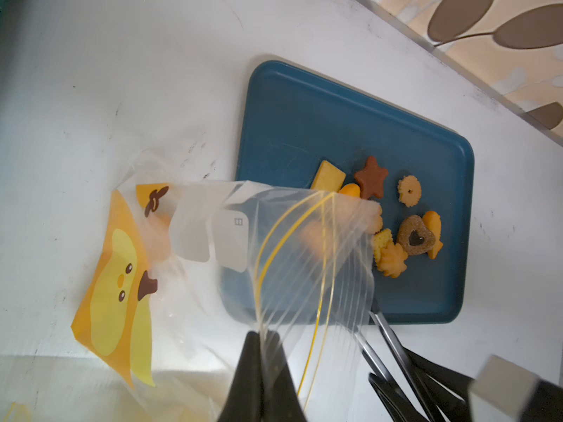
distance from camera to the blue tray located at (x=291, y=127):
27.4 cm
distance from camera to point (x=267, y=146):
26.1 cm
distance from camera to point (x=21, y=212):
17.6 cm
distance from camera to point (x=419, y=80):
36.6 cm
